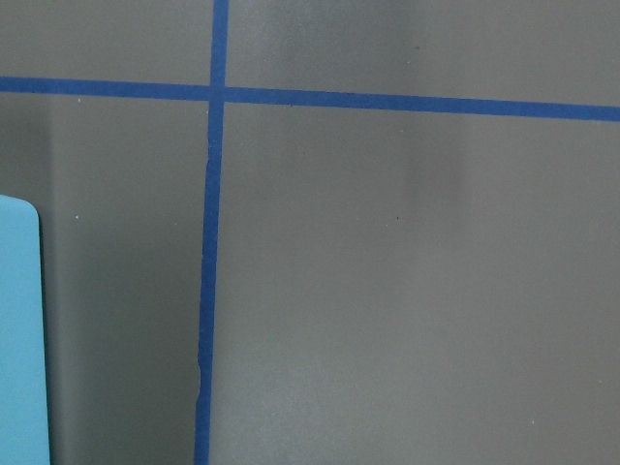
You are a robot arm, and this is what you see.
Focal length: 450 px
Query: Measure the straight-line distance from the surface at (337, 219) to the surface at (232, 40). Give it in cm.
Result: 14.0
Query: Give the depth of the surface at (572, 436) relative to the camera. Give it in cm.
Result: 31.7
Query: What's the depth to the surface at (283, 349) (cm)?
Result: 30.7
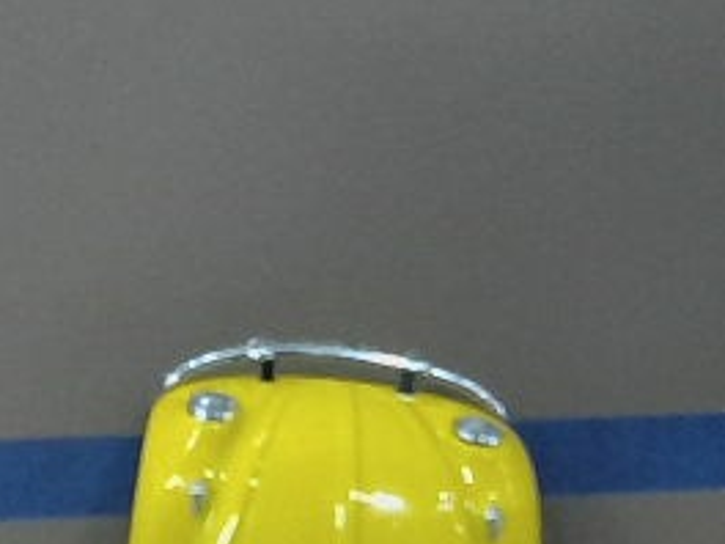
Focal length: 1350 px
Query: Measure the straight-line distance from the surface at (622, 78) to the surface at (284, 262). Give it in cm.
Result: 5.4
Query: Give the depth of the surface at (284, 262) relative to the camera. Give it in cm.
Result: 18.3
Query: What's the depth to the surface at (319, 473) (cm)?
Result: 15.2
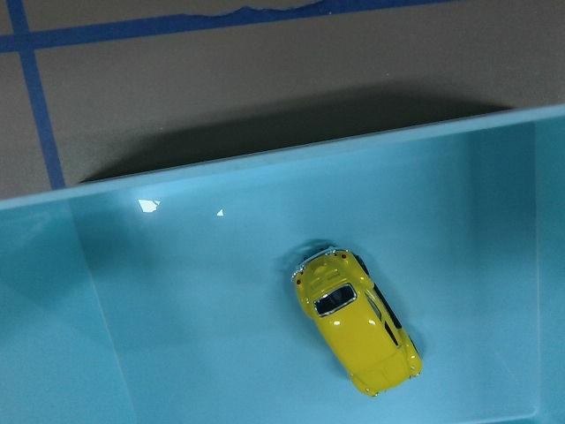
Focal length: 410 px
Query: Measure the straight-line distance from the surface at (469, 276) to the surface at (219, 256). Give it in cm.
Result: 16.7
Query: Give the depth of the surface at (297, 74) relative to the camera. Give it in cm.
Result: 24.5
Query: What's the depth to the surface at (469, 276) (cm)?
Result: 27.1
